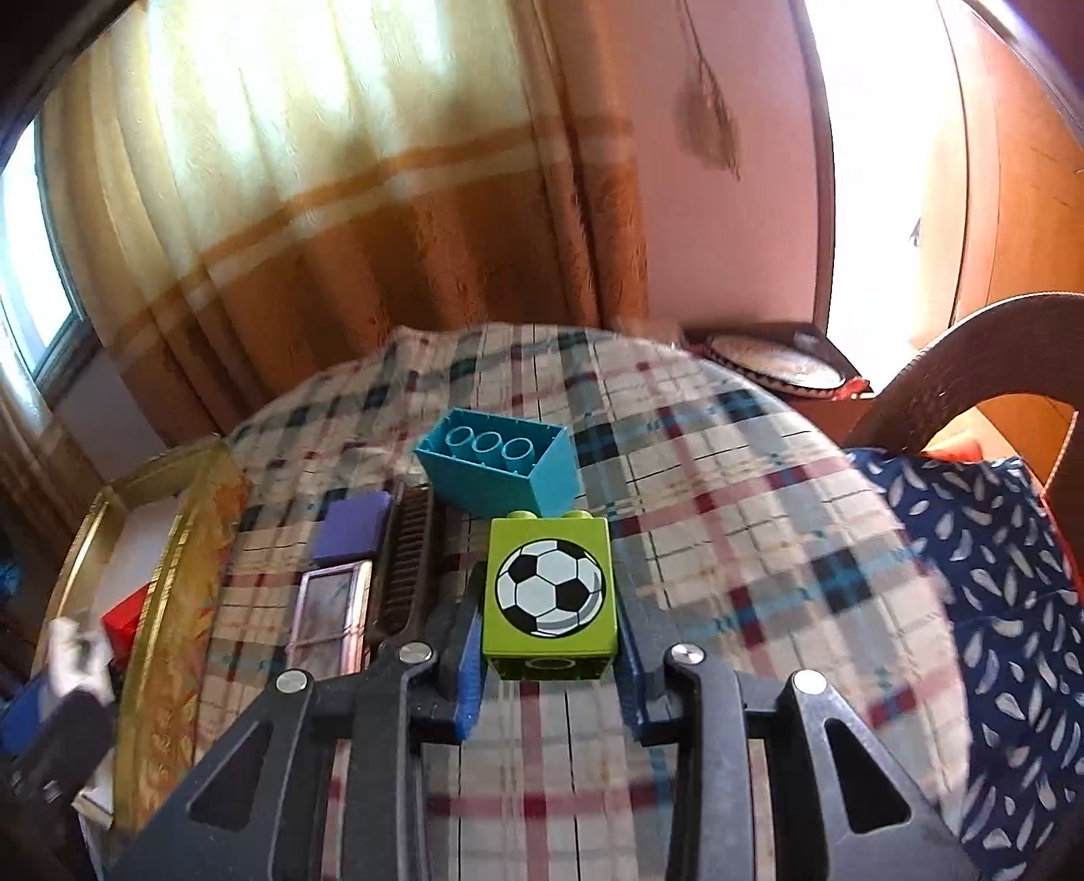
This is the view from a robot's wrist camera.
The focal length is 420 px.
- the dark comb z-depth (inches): 6.9
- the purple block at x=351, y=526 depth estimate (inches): 7.4
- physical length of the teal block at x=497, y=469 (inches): 3.0
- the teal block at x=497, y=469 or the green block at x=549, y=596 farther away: teal block
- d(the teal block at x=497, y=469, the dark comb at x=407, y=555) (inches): 2.3
